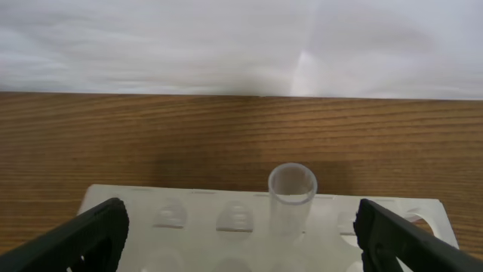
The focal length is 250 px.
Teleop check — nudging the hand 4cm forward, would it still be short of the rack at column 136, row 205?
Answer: No
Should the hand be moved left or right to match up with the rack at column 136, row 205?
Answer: Left
